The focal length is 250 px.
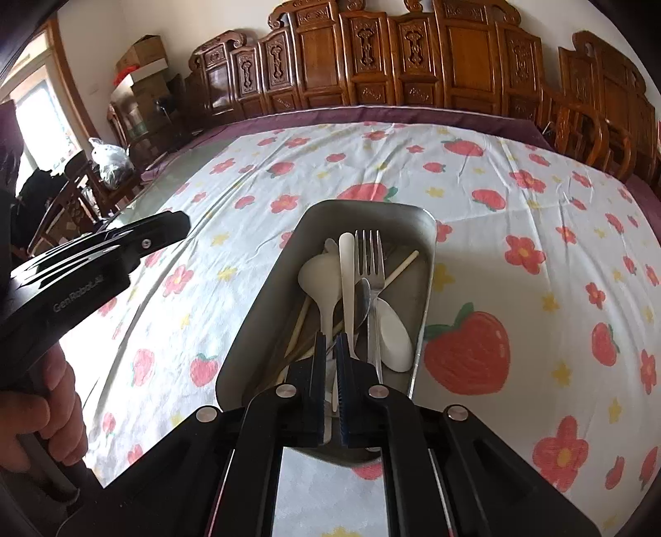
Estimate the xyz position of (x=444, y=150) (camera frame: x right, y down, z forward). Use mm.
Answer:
(203, -226, 375)

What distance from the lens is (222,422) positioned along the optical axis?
0.214 feet

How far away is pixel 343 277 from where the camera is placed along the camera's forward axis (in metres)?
0.210

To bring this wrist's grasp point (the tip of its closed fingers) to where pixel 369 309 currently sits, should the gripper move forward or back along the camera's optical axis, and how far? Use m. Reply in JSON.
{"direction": "forward", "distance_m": 0.067}

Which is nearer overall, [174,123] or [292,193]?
[292,193]

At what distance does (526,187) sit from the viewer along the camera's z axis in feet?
0.931

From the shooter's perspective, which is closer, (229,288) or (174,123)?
(229,288)

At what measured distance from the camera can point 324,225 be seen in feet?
0.843

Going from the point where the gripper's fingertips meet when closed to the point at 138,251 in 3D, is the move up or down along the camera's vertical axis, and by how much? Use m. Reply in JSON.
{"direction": "up", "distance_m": 0.051}

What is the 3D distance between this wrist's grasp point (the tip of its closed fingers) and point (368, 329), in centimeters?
6.7

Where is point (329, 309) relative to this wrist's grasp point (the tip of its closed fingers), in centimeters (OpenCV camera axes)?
(-0.1, -1.2, 7.7)

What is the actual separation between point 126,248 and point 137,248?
1.1 cm

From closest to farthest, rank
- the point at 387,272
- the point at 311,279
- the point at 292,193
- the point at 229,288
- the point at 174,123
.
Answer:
the point at 311,279 → the point at 387,272 → the point at 229,288 → the point at 292,193 → the point at 174,123

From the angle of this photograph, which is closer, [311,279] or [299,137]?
[311,279]

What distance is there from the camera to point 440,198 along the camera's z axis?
0.297m

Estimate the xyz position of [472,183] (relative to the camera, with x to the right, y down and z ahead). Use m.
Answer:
(0.207, -0.137, 0.307)

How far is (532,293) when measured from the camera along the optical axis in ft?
0.627

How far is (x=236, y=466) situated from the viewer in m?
0.046

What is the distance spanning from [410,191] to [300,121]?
2.888 ft

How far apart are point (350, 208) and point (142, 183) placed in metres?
1.660

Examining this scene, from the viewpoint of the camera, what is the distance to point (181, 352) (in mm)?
231

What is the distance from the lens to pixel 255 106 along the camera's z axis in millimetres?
1181

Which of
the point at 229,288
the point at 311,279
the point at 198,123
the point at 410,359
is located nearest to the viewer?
the point at 410,359

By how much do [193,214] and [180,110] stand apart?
1555 millimetres

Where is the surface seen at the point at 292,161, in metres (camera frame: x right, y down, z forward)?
(-0.069, -0.220, 0.437)

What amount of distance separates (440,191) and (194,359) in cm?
35.9

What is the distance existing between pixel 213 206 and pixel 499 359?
1.491 feet
